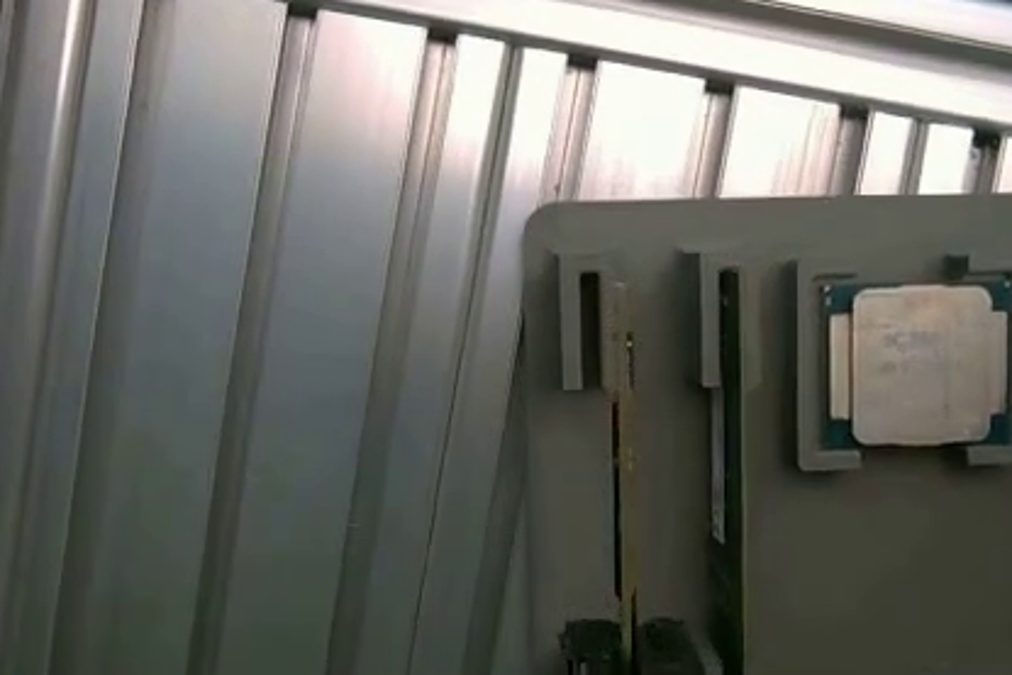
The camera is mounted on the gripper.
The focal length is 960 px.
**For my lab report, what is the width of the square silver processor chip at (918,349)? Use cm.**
about 4.9 cm

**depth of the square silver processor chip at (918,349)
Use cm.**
about 25.9 cm

